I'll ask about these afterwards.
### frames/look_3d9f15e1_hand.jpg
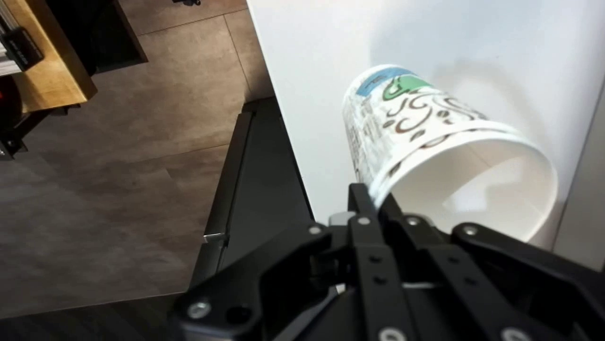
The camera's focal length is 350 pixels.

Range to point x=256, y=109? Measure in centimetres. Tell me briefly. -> The depth is 117.2 centimetres.
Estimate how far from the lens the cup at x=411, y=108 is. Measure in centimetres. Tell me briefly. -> Depth: 16.9 centimetres.
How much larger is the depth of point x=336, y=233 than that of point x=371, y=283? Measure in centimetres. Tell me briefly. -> Something like 4.2 centimetres.
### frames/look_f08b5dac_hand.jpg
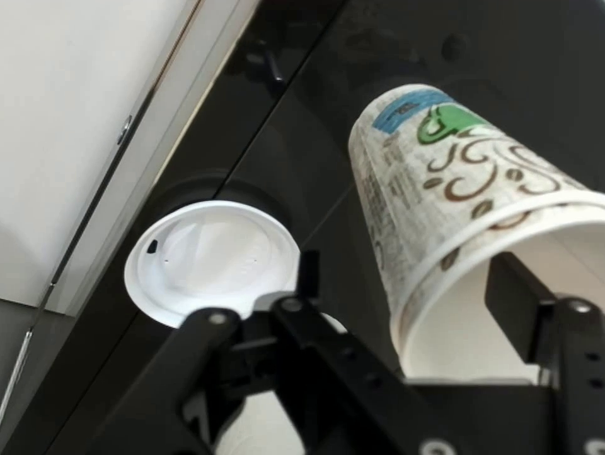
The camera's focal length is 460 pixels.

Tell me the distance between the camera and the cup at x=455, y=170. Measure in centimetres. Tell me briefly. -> It's about 15.2 centimetres away.
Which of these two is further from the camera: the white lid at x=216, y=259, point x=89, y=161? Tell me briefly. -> My answer is point x=89, y=161.
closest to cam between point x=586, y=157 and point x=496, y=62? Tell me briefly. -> Point x=496, y=62 is the nearer one.
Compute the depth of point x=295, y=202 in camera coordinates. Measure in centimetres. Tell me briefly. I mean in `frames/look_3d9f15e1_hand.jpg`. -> Roughly 74.2 centimetres.
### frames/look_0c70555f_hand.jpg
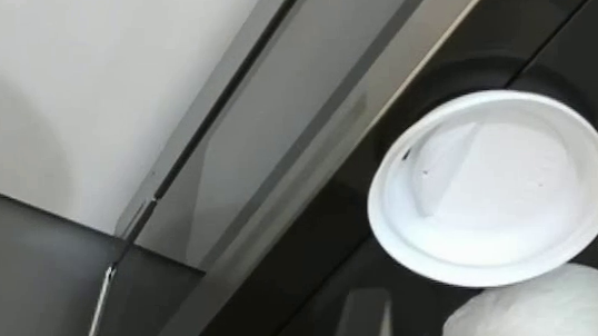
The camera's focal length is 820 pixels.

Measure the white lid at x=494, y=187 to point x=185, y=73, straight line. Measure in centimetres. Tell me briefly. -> That's roughly 38.3 centimetres.
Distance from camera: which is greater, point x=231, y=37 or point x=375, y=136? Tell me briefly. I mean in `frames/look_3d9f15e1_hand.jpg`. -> That would be point x=231, y=37.
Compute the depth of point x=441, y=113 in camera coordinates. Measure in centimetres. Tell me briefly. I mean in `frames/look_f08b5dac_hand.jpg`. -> Point x=441, y=113 sits about 18.8 centimetres away.
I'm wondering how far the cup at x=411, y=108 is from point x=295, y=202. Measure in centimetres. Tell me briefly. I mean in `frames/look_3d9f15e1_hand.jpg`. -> My estimate is 58.6 centimetres.
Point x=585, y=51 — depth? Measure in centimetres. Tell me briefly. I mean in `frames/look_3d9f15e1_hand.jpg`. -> That's 27.3 centimetres.
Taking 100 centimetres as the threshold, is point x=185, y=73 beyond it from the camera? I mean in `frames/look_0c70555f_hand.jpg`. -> No
